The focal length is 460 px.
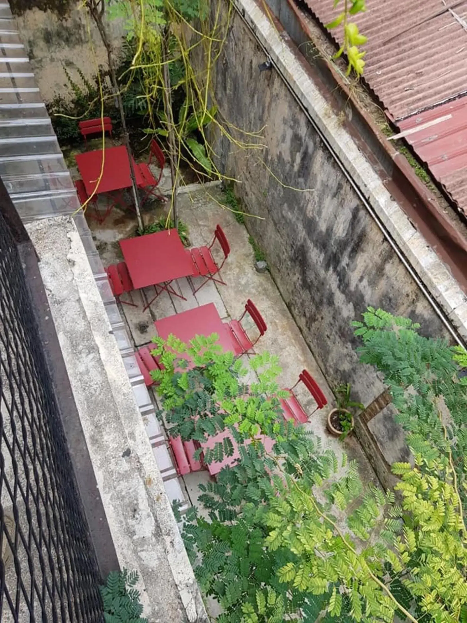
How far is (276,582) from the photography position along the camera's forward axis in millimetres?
3148

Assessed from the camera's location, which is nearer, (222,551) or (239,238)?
(222,551)

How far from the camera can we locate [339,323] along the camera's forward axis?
6820mm

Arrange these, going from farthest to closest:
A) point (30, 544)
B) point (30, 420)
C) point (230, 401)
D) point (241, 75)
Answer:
point (241, 75), point (230, 401), point (30, 420), point (30, 544)

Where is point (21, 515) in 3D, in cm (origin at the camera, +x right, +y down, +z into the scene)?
(-103, 99, 225)

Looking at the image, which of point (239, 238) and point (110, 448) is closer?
point (110, 448)

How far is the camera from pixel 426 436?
3.89 metres

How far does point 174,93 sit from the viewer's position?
1012 centimetres

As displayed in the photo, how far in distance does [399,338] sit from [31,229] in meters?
3.49

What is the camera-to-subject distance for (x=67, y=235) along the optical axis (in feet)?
13.1

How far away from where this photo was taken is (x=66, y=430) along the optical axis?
3.13 metres

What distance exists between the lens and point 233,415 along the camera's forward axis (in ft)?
13.7

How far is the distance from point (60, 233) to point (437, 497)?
11.6 ft

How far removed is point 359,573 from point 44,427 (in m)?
2.01

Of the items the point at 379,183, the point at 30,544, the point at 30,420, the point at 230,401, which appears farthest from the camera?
the point at 379,183

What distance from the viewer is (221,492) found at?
13.2 ft

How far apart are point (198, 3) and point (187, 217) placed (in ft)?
13.2

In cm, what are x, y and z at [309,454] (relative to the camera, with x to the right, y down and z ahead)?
(64, 120, 388)

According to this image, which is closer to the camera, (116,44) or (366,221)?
(366,221)

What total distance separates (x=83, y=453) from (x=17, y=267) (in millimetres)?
1454

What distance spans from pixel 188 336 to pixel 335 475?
9.72 ft

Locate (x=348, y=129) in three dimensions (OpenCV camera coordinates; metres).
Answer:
(1.41, -2.23, 5.68)

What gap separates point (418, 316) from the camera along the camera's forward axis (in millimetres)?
5234
